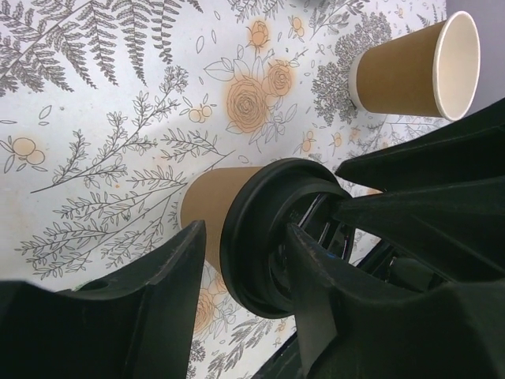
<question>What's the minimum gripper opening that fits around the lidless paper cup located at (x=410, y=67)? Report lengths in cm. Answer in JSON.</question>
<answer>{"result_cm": 7.8}</answer>
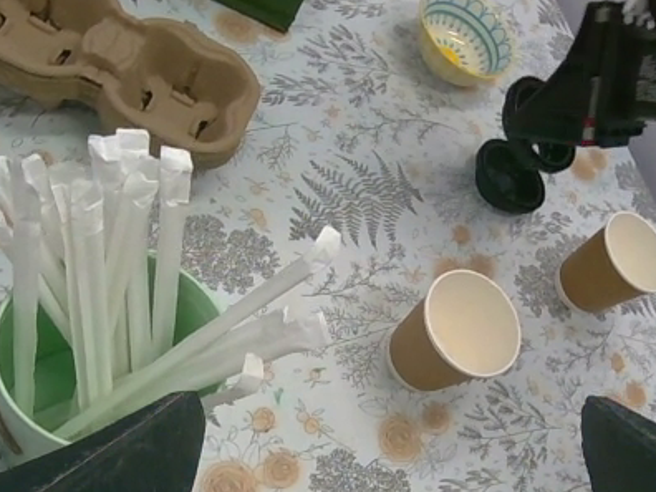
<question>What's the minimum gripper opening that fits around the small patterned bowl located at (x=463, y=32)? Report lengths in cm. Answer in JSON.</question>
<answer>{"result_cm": 11.5}</answer>
